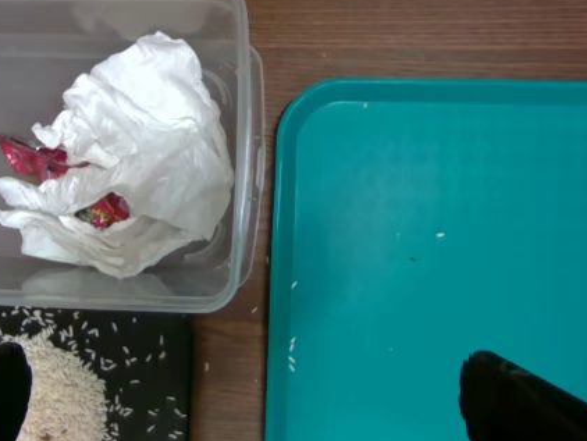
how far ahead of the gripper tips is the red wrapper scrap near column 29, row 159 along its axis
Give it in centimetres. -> approx. 23 cm
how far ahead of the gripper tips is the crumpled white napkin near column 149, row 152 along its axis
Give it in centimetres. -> approx. 23 cm
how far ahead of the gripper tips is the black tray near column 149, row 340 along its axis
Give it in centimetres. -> approx. 20 cm
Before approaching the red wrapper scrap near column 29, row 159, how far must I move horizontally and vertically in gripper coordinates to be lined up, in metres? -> left by 0.15 m, down by 0.04 m
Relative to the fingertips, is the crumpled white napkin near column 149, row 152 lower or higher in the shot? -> higher
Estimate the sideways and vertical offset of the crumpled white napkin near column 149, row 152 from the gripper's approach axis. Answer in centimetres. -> left by 7 cm, down by 3 cm
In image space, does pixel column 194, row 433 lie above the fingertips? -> no
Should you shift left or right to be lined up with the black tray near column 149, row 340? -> left
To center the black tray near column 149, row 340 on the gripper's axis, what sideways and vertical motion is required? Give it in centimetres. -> left by 7 cm, down by 17 cm
